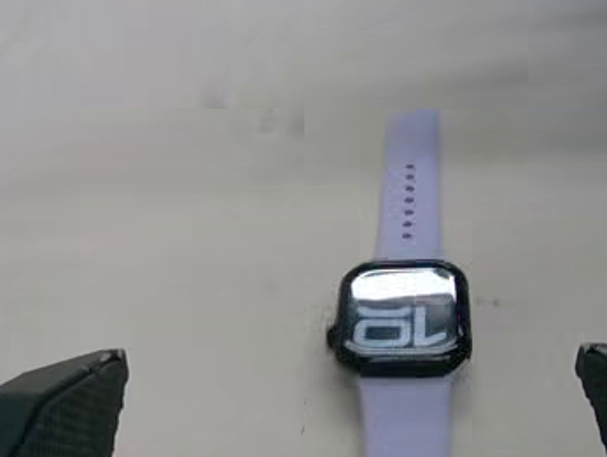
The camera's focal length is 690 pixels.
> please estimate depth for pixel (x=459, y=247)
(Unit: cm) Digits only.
27
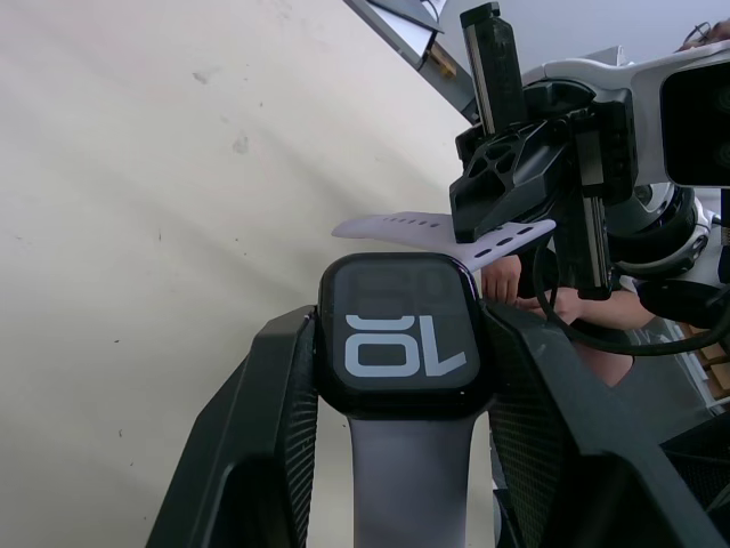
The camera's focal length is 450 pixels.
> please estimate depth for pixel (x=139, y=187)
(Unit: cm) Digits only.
20
